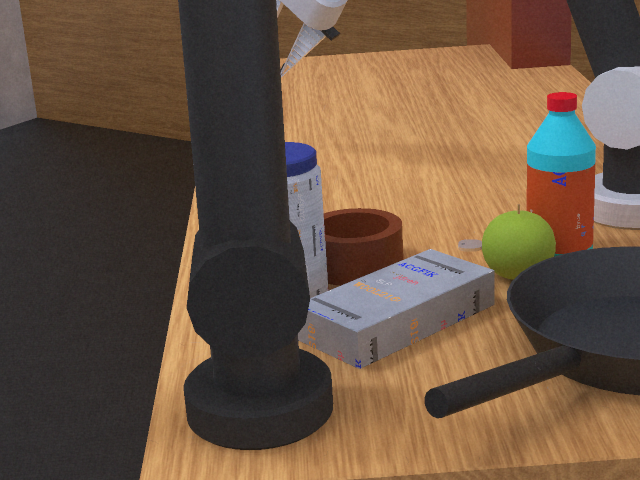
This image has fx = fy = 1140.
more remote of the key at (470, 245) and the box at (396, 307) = The key
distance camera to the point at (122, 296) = 10.2 feet
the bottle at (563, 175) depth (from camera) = 3.8 feet
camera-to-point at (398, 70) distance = 6.8 feet
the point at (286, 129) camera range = 5.7 feet
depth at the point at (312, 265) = 3.7 feet
